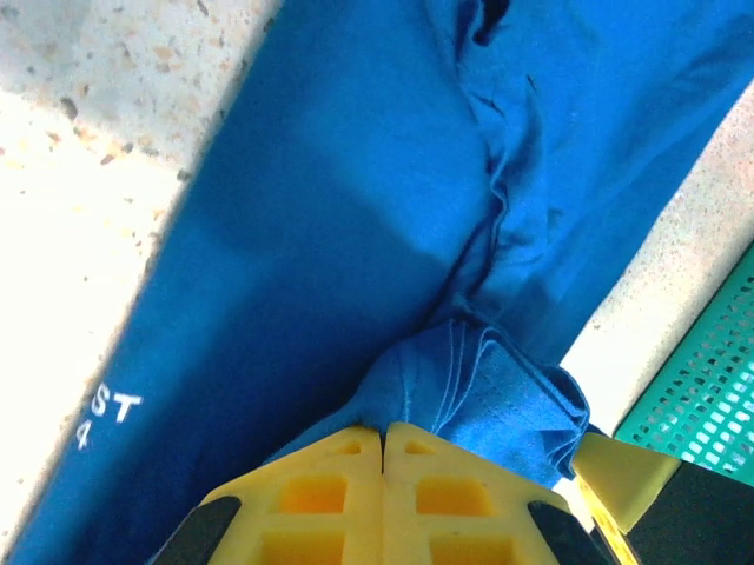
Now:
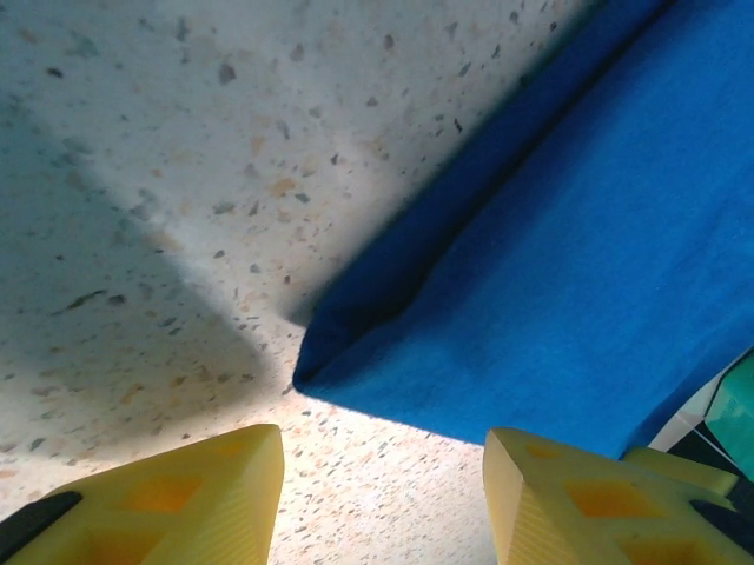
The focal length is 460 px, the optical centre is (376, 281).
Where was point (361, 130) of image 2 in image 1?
out of view
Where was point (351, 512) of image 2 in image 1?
out of view
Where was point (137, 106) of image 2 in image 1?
out of view
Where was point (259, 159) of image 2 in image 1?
out of view
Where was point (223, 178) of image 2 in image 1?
out of view
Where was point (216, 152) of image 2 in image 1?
out of view
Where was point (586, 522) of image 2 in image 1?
on the gripper
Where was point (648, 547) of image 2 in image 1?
on the gripper
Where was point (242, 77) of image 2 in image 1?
out of view
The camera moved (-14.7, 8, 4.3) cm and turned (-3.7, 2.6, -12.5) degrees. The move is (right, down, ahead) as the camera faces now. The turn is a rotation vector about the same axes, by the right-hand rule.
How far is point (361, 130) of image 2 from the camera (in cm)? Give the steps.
In image 1: out of view, so can't triangulate
Depth ≈ 7.1 cm
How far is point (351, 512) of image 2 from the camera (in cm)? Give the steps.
In image 1: out of view, so can't triangulate
Depth ≈ 16.5 cm
